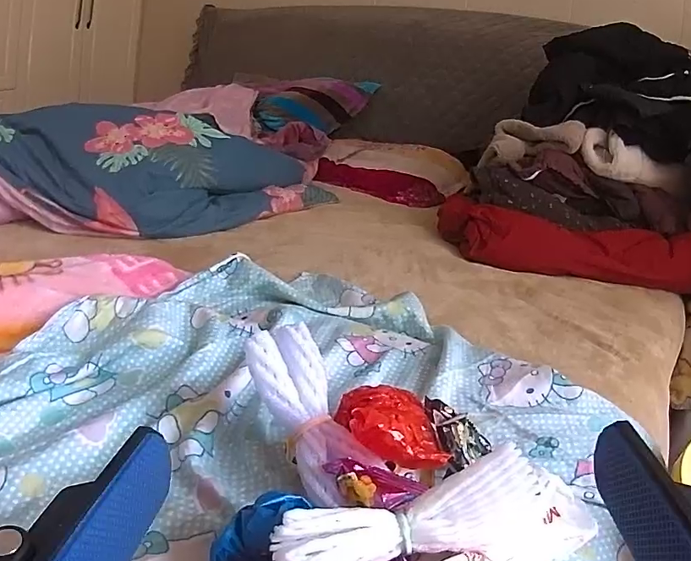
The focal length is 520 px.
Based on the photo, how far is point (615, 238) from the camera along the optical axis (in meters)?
0.899

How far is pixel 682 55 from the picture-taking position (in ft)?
3.541

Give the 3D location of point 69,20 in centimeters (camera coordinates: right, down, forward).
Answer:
(-153.8, -143.5, 232.5)

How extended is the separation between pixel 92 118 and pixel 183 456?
893 millimetres

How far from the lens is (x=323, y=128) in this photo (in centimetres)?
167.1

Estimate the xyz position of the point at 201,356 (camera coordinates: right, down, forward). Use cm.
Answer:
(-13.1, 6.8, 45.7)

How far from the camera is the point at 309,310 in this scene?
59.7 centimetres

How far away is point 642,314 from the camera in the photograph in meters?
0.735

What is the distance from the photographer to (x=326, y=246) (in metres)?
0.932

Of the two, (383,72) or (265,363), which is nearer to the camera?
(265,363)

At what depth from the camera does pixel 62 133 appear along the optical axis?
0.936 meters

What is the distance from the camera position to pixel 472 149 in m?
1.585

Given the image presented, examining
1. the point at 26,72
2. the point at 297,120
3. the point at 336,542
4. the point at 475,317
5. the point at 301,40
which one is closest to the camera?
the point at 336,542

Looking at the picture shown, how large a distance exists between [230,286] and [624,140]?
0.859 m

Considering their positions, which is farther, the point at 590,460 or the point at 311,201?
the point at 311,201

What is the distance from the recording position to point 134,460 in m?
0.096

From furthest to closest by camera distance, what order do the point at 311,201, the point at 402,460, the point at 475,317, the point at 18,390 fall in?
1. the point at 311,201
2. the point at 475,317
3. the point at 18,390
4. the point at 402,460

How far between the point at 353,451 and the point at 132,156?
806 mm

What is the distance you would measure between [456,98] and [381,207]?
0.598m

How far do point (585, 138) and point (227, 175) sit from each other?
0.753 meters

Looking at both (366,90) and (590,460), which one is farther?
(366,90)

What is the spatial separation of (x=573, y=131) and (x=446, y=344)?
0.728 m

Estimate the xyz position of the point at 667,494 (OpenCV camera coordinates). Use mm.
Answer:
(59, 39, 76)
